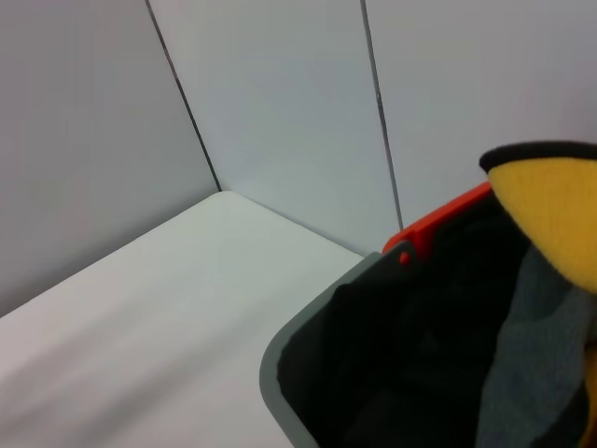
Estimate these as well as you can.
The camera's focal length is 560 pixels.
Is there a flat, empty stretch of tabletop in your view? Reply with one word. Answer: Yes
What's the depth of the spot at <550, 210> in this frame in mm? Answer: 234 mm
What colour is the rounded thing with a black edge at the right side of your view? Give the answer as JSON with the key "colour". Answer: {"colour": "yellow"}
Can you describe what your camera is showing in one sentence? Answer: A pale table stands against light panelled walls, with a dark object that has a grey rim and a red edge on the right, partly covered by something yellow and something grey.
For my depth test, please say which of the spot at pixel <157, 371> and the spot at pixel <574, 224> is the farther object. Answer: the spot at pixel <157, 371>
